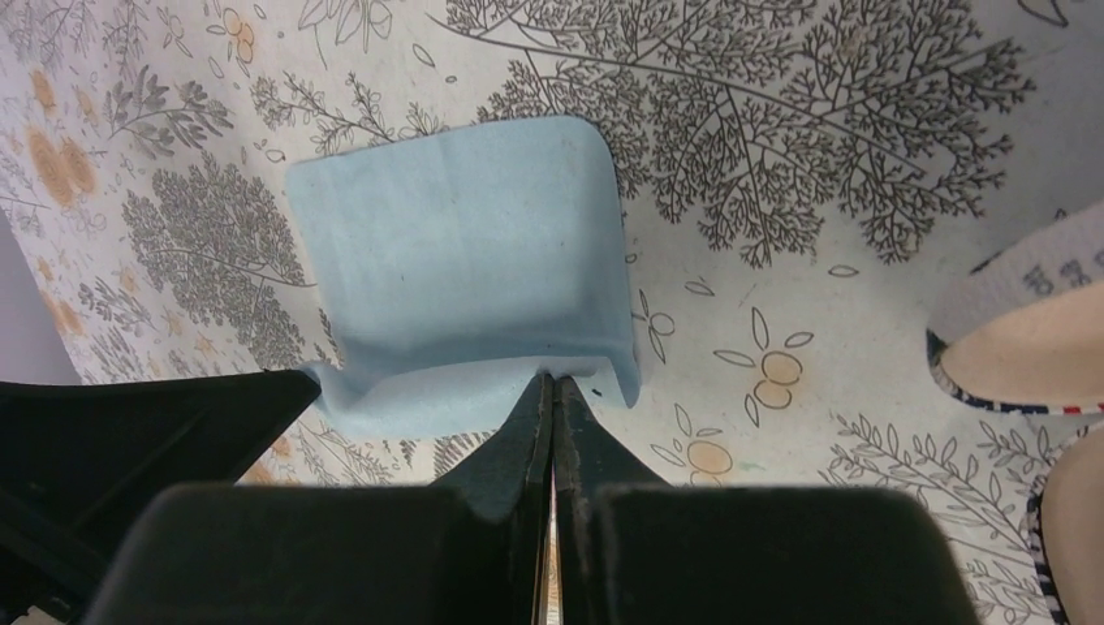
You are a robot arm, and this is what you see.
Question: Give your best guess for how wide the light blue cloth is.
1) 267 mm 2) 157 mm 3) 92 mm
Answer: 3)

